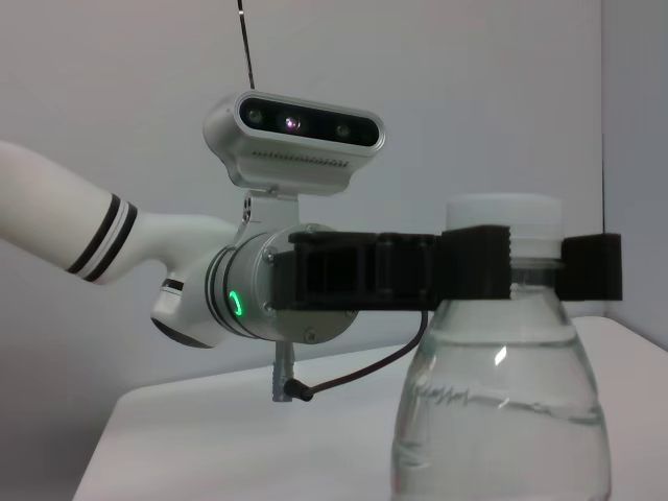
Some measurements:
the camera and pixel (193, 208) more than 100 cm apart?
nope
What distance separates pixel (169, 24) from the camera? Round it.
It's about 65 cm away.
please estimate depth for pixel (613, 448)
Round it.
That's 53 cm.
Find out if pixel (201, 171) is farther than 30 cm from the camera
yep
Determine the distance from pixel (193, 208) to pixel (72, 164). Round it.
Best guess: 13 cm.
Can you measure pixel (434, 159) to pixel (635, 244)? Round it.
About 25 cm apart.
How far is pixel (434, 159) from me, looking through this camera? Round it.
Roughly 73 cm from the viewpoint.
